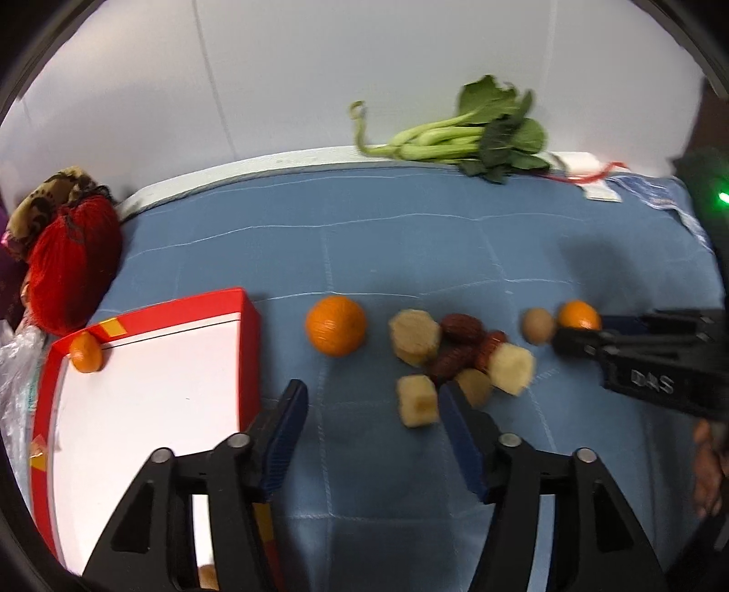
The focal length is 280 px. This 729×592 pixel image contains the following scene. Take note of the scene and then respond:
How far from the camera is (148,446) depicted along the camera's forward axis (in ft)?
0.40

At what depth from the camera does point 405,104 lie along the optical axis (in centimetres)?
25.1

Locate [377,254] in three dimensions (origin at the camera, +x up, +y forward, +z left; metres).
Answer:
(0.043, 0.202, -0.005)

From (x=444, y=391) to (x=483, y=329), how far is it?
7.3 centimetres

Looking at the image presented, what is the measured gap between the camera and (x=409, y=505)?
118 mm

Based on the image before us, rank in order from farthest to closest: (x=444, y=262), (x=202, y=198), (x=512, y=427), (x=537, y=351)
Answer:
(x=202, y=198)
(x=444, y=262)
(x=537, y=351)
(x=512, y=427)

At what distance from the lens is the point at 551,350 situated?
0.16m

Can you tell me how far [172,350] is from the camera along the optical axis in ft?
0.53

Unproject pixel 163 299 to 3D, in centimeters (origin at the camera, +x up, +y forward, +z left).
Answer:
(1.1, 18.9, 17.6)

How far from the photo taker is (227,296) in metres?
0.16

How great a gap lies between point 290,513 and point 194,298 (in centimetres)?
14.0

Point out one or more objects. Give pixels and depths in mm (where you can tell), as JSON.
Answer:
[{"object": "red mesh bag", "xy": [73, 269]}, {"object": "chunks", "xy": [417, 401], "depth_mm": 135}, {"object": "small tangerine", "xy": [85, 353]}]

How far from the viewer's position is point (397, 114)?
0.26 metres

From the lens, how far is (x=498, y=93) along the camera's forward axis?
0.21 m

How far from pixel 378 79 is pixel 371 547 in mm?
389

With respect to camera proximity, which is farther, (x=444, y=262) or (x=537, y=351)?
(x=444, y=262)

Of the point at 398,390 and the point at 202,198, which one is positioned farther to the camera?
the point at 202,198

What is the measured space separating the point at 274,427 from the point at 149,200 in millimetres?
367
